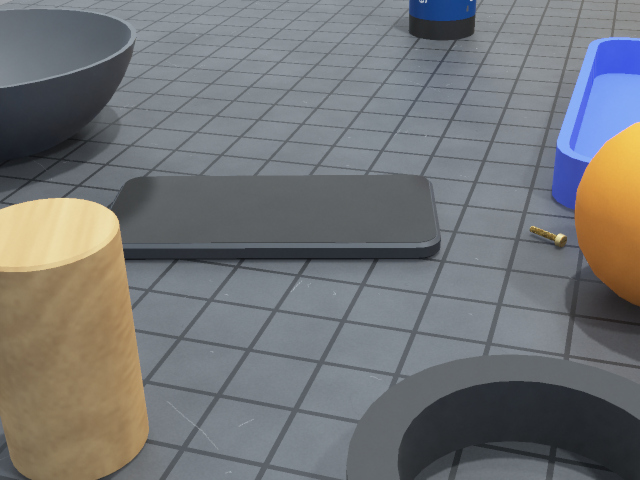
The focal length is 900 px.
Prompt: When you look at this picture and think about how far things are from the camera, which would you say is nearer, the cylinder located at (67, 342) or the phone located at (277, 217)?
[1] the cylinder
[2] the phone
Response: 1

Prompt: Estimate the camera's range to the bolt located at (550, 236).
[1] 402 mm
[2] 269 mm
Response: 1

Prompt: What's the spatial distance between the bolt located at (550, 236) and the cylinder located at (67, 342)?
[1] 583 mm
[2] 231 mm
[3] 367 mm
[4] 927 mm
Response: 2

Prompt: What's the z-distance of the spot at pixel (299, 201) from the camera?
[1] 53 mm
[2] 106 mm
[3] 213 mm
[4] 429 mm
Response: 4

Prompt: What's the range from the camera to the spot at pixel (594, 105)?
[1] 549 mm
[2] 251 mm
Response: 1

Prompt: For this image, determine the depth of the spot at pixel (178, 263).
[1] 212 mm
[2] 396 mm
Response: 2

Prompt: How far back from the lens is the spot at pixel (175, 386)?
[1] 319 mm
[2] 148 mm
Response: 1

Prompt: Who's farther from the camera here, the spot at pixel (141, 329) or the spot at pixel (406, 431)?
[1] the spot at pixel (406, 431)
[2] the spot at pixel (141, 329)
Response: 2

